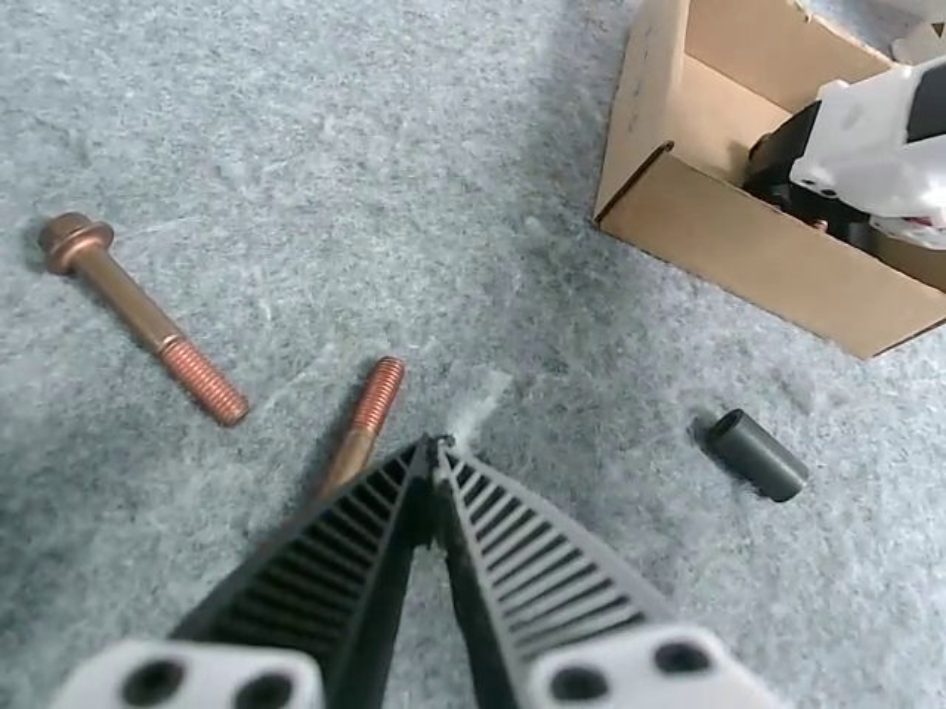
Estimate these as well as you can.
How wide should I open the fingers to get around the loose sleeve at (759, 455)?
I'd say 1.9 cm.
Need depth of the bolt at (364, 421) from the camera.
The camera is 19.8 cm from the bolt at (364, 421).
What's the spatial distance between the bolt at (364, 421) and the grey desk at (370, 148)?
Close to 11.5 cm.
